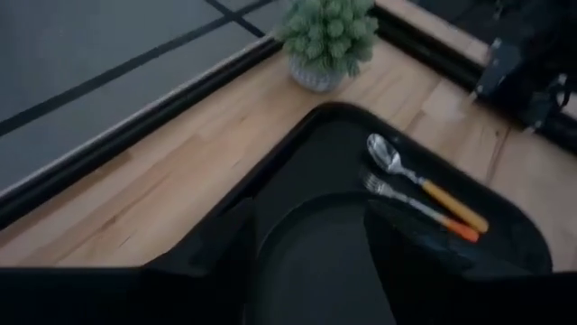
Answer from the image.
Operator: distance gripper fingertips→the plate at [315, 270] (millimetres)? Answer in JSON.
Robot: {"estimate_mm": 232}
